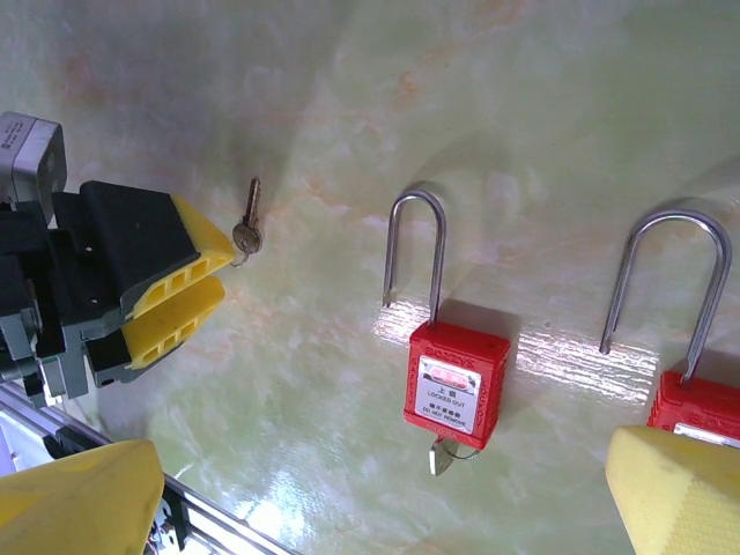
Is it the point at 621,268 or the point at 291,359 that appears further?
the point at 291,359

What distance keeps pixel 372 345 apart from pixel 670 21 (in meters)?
0.17

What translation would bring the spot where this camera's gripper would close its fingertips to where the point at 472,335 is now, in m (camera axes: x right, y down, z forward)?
(0.041, -0.012, 0.100)

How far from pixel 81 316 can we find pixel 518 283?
0.17m

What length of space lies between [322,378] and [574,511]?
141 millimetres

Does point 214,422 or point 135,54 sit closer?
point 135,54

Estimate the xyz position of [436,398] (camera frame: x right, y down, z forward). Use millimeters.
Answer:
(27, 52, 195)

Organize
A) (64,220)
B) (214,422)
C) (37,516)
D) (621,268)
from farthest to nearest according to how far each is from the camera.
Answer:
1. (214,422)
2. (64,220)
3. (621,268)
4. (37,516)

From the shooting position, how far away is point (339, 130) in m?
0.20

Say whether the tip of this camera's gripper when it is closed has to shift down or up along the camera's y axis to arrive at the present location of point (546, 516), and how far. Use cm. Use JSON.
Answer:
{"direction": "down", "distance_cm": 7.5}

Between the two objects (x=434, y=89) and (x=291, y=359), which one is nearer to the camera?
(x=434, y=89)

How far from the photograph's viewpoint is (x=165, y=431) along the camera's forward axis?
378 mm

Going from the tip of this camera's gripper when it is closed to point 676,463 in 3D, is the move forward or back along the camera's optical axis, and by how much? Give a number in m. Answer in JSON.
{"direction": "back", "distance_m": 0.020}

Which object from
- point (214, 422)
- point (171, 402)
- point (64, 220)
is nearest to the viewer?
point (64, 220)

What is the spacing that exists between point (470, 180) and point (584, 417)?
0.11 metres

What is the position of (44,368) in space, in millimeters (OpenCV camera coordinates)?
(-130, 35, 176)

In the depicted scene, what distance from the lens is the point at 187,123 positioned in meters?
0.25

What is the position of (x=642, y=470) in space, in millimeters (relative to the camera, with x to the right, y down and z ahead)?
(50, 35, 82)

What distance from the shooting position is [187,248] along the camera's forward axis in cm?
19.5

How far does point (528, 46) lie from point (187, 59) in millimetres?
177

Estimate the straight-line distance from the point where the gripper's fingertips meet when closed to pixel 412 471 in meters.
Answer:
0.17

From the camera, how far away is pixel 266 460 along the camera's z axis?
1.031ft

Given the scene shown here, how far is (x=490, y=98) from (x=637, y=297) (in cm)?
9.0

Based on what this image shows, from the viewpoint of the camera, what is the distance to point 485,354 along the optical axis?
18.0cm

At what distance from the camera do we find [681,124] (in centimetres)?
13.9

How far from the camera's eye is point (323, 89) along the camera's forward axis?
201 mm

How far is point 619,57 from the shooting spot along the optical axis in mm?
142
